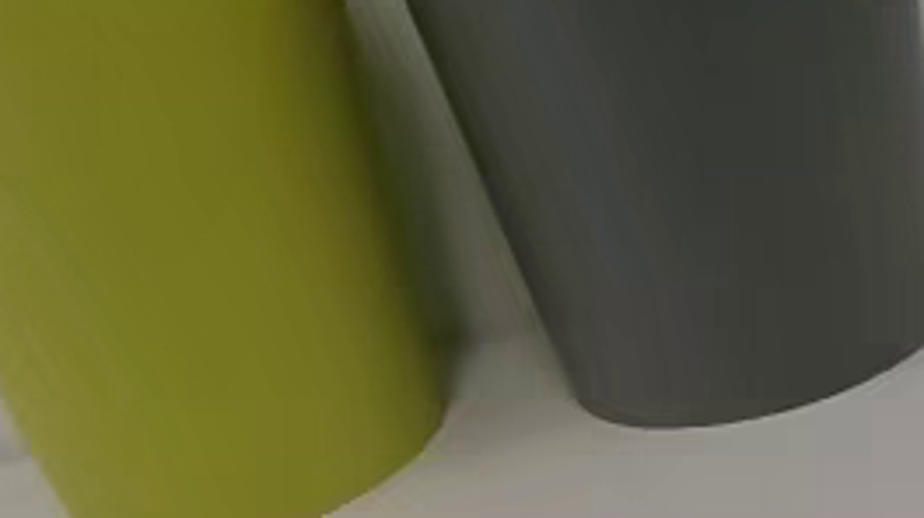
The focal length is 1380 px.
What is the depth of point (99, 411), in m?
0.496
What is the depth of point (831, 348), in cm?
49.6
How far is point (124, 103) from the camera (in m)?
0.451
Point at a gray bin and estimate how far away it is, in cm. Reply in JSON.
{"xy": [684, 36], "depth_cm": 44.2}
